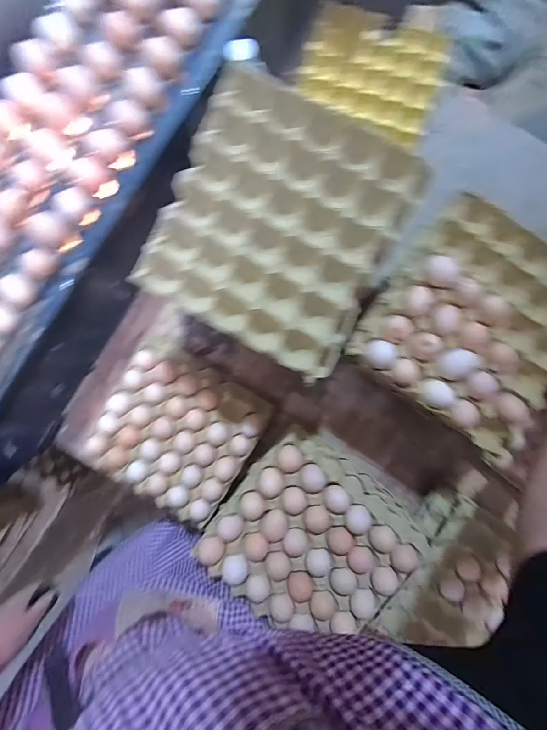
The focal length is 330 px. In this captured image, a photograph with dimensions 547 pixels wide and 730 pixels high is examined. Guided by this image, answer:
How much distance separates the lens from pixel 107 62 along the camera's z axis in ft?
1.615

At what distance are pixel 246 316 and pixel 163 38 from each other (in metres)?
0.453

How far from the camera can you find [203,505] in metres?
0.635

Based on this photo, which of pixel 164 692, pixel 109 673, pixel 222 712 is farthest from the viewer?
pixel 109 673

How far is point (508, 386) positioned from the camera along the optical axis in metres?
0.505

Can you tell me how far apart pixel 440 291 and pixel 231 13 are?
52.0cm

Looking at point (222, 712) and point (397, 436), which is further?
point (397, 436)

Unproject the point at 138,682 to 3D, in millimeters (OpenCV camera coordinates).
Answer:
(-94, 222, 229)

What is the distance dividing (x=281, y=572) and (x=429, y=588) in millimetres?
289

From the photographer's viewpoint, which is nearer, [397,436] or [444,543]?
[444,543]

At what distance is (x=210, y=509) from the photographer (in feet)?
2.093

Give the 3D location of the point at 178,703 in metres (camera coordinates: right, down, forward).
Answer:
(-0.058, 0.209, 0.202)

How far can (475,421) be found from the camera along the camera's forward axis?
1.601 ft

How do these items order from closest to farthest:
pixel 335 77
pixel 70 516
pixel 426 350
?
pixel 426 350 < pixel 335 77 < pixel 70 516

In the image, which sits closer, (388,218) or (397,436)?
(388,218)

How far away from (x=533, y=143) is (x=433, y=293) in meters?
0.733

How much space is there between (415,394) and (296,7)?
74.8 centimetres

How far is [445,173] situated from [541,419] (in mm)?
867

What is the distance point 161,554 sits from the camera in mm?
696

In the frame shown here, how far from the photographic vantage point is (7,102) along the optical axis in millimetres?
496

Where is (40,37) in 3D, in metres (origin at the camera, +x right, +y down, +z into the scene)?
(-0.345, -0.484, 0.485)

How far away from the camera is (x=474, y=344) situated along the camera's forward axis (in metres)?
0.504

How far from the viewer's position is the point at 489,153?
96.7 centimetres
